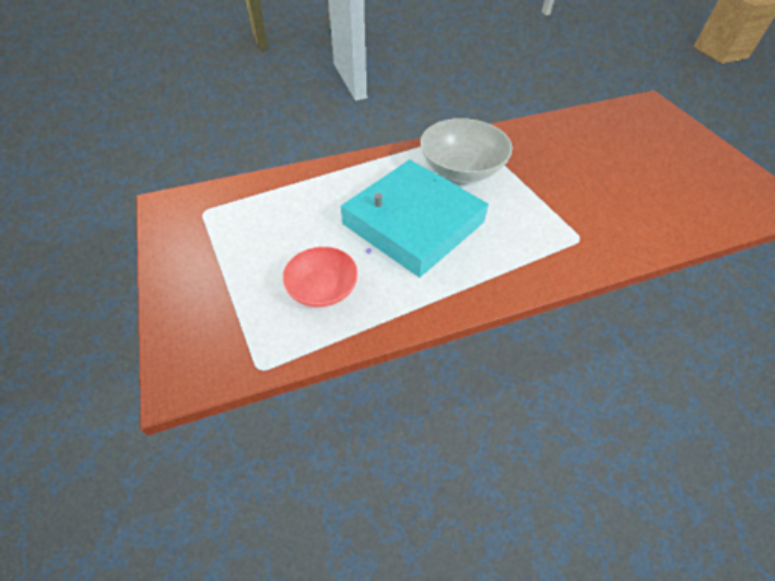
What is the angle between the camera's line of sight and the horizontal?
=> about 52 deg
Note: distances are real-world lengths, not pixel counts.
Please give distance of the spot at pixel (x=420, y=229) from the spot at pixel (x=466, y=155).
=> about 298 millimetres
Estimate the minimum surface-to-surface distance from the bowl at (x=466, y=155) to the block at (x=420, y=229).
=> about 12 millimetres
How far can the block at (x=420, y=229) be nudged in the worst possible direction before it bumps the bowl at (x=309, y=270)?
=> about 63 millimetres
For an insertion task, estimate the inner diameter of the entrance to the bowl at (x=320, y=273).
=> about 117 millimetres
